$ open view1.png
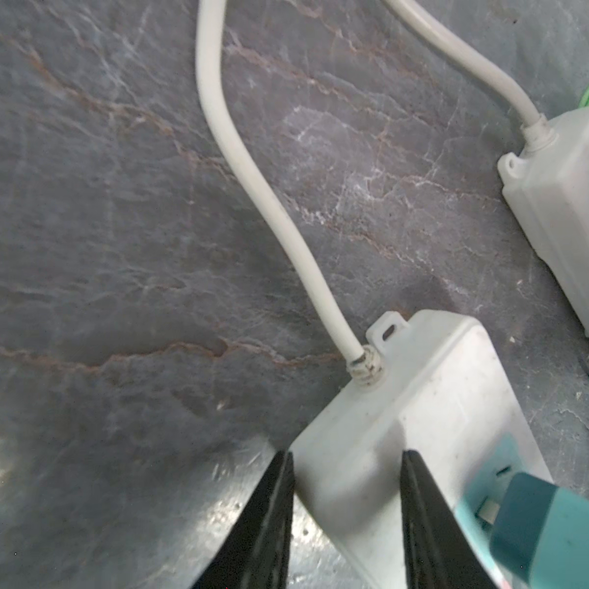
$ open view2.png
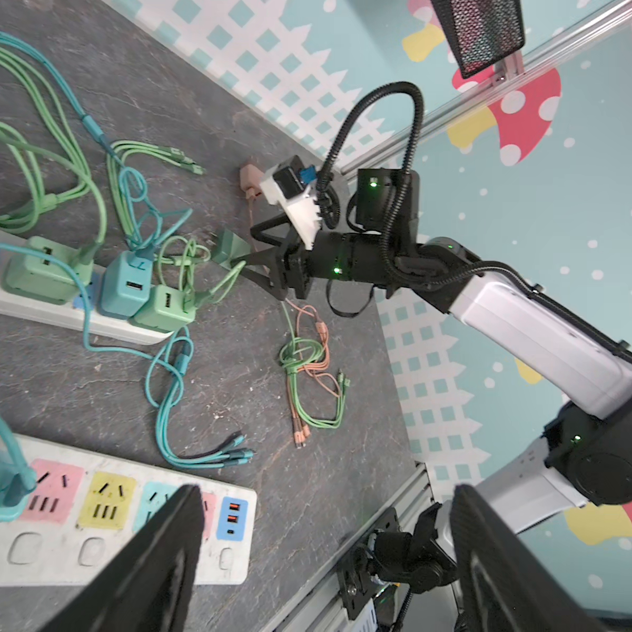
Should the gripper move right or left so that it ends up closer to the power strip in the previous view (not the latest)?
right
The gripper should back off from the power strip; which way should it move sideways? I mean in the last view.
right
